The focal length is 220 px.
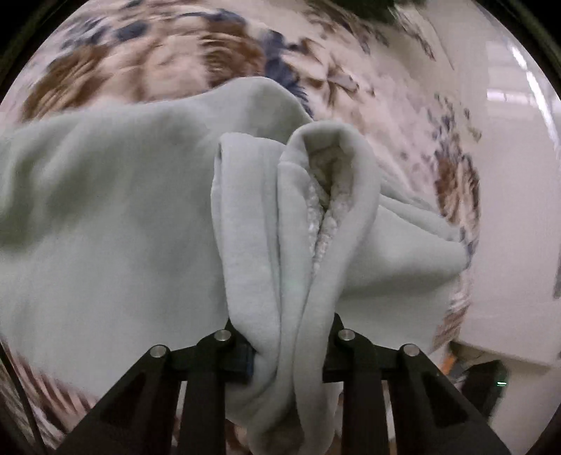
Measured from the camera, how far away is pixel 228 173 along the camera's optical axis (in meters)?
0.099

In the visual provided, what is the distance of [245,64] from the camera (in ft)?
0.525

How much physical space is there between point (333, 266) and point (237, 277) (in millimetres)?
42

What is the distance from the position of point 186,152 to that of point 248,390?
14.9 centimetres

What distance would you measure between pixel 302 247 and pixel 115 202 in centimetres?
13.5

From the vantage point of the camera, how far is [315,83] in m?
0.190

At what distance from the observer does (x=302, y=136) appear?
0.105 m

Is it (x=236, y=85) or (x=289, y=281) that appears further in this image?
(x=236, y=85)

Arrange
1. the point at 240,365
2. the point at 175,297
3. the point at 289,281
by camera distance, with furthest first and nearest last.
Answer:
the point at 175,297, the point at 289,281, the point at 240,365

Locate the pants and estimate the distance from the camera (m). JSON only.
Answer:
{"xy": [105, 217], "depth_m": 0.117}

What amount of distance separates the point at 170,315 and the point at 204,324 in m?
0.027

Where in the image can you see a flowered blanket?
(147, 59)

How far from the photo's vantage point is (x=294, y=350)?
82 millimetres

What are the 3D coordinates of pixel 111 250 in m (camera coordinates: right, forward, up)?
(-0.126, 0.121, -0.010)

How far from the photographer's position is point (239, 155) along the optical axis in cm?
10.3

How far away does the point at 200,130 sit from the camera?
133 mm

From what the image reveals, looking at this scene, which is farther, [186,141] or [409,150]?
[409,150]

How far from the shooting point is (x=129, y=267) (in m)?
0.125

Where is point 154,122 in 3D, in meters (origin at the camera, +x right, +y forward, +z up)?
(-0.089, 0.114, 0.079)
